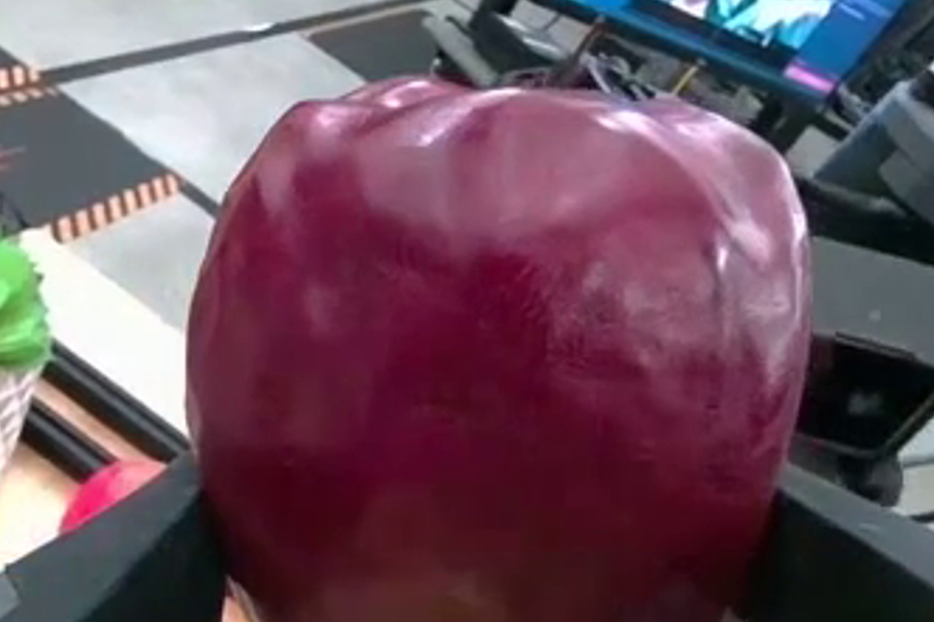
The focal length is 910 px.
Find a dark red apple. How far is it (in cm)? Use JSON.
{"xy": [502, 327], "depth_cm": 7.5}
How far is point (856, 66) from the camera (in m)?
1.408
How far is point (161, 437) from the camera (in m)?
0.624
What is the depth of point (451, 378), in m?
0.077
